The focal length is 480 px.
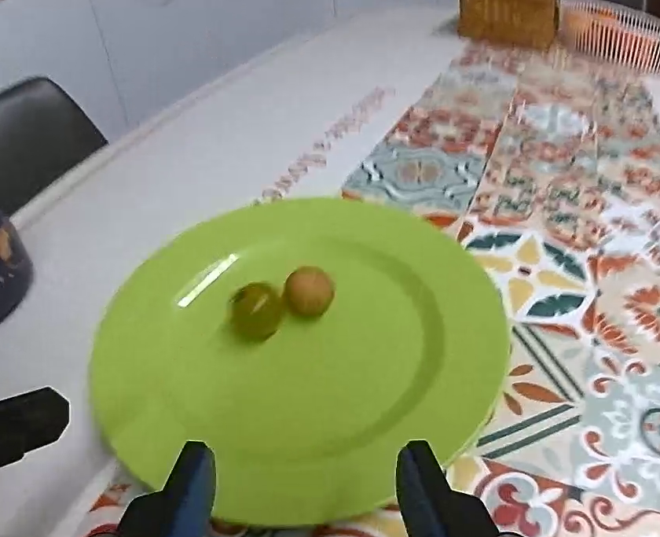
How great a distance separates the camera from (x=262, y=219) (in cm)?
32.2

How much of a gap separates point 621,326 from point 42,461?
0.340 m

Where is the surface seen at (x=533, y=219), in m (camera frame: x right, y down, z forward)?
(0.150, -0.039, 0.336)

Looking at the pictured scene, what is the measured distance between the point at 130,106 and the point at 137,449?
1.091m

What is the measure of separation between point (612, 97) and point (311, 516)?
638 millimetres

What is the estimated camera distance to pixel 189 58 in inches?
47.68

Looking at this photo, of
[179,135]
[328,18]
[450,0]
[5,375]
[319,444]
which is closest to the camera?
[319,444]

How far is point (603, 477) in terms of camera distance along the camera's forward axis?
0.186m

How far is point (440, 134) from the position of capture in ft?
1.476

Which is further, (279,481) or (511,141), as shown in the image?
(511,141)

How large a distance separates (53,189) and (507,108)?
493 millimetres

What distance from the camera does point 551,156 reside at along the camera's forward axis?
16.26 inches

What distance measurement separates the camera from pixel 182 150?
46.8cm

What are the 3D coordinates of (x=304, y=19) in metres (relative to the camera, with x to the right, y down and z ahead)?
(-0.084, -0.939, 1.650)

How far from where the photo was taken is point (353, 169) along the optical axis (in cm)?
40.5

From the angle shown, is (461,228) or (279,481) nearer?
(279,481)

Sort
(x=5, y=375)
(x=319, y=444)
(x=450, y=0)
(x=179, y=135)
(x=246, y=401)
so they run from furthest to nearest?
(x=450, y=0) → (x=179, y=135) → (x=5, y=375) → (x=246, y=401) → (x=319, y=444)

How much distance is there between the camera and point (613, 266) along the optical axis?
0.295 m

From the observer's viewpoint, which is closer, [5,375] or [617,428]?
[617,428]

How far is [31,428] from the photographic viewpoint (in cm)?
11.9

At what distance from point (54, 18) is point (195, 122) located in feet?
2.093

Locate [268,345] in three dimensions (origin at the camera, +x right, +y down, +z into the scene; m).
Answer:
(-0.033, 0.041, 0.256)

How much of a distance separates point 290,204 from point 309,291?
89 millimetres
